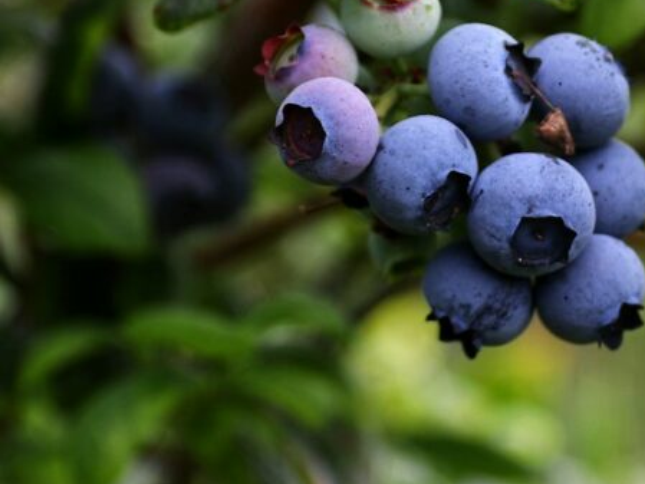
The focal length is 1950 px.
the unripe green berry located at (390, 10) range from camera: 24 centimetres.
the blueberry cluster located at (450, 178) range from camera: 23 centimetres.
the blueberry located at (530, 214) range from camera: 23 centimetres.
